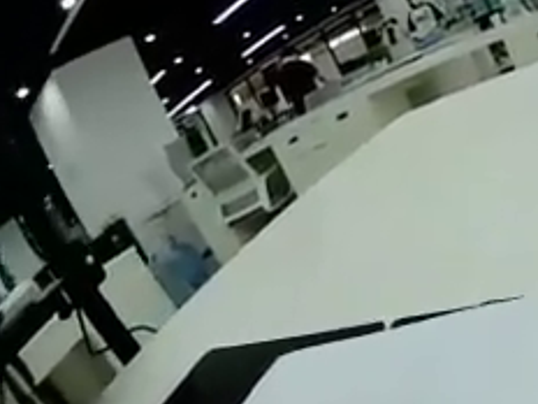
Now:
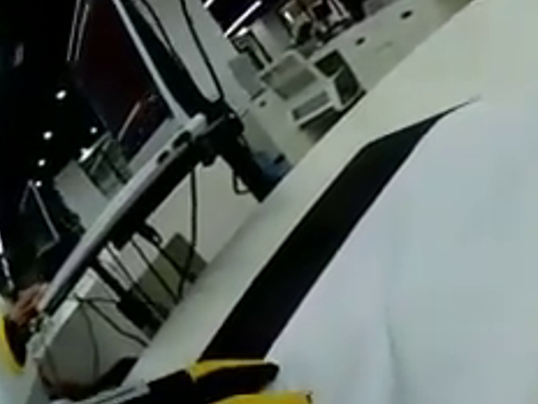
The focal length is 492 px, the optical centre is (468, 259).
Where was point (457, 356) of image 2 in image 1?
out of view
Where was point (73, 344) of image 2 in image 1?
out of view
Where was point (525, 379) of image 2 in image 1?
out of view
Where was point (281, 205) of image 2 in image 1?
out of view
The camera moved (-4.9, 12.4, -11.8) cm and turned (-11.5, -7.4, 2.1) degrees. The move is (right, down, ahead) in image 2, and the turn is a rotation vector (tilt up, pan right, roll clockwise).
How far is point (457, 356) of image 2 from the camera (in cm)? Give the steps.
In image 1: out of view, so can't triangulate
Depth by eye ≈ 16.9 cm
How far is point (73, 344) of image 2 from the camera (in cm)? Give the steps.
In image 1: out of view, so can't triangulate
Depth by eye ≈ 127.3 cm
